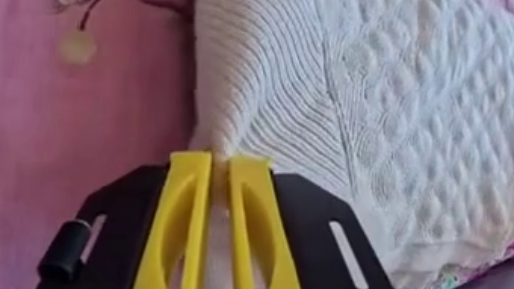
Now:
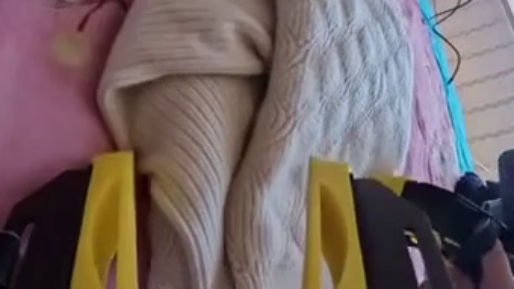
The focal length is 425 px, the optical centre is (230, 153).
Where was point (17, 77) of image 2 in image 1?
[34, 85]
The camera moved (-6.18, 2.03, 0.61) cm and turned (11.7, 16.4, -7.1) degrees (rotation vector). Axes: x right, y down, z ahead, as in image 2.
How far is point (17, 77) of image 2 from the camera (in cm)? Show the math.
Match in image 1: (34, 85)
Lens distortion: too large to triangulate
Depth by eye ~ 16.6 cm
